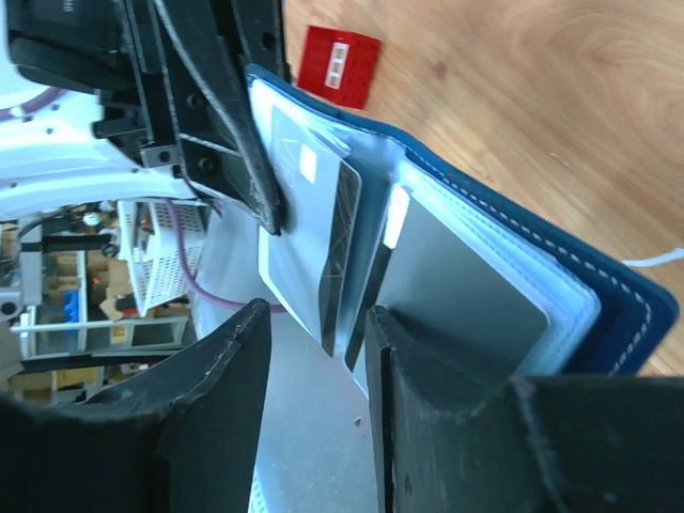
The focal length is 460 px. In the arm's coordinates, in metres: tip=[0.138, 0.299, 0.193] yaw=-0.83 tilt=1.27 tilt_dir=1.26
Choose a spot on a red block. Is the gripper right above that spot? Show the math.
Red block: pixel (341, 52)
Spot straight below the gripper: (613, 303)
Gap right in the image ≈ -0.212 m
Gap up in the image ≈ 0.233 m
Image right, in the arm's axes = (cos(yaw), sin(yaw)) = (cos(-0.83), sin(-0.83)) = (0.675, -0.738)
Image up, in the arm's axes = (-sin(yaw), cos(yaw)) = (0.738, 0.675)
Move = gap right × image right + gap up × image up = -0.212 × (0.675, -0.738) + 0.233 × (0.738, 0.675) = (0.029, 0.314) m
Goal = tip + move = (0.138, 0.299) + (0.029, 0.314) = (0.167, 0.613) m
Length of the move = √(0.029² + 0.314²) = 0.315 m
Lined up (within 0.02 m)? 0.315 ≥ 0.02, so no
